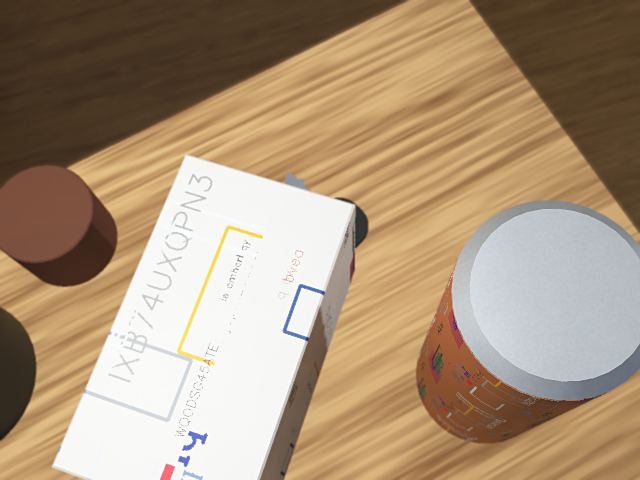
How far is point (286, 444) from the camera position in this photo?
283mm

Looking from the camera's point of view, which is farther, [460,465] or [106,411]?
[460,465]

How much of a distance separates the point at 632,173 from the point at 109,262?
141.5 cm

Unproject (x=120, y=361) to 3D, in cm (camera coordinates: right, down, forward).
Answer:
(-6.5, 3.9, 25.4)

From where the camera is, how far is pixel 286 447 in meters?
0.29

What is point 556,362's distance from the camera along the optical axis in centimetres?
19.2

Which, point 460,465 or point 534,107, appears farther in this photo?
point 534,107

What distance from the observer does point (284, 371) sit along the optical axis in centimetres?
25.1

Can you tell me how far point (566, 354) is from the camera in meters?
0.19

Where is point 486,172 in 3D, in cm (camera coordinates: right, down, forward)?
(7.5, -3.0, 35.4)

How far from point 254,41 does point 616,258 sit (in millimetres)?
1574

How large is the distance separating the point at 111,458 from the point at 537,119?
0.24m

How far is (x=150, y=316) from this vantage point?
25.8cm

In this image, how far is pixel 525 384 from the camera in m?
0.19

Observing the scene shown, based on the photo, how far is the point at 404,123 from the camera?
36.4cm

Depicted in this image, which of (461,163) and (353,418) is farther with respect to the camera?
(461,163)

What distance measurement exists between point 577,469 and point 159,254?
0.18 m

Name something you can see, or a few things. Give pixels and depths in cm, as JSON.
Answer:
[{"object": "can", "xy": [532, 321], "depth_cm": 19.5}]
